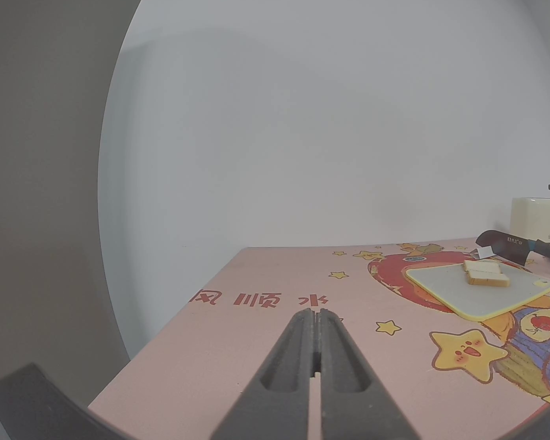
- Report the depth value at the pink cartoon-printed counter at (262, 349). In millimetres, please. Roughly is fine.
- 193 mm
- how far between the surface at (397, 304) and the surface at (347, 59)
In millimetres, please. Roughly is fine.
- 725 mm
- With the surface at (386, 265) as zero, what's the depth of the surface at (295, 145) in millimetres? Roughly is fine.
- 188 mm
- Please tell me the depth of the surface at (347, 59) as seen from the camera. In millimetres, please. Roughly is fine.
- 546 mm
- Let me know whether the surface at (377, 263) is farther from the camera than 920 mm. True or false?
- false
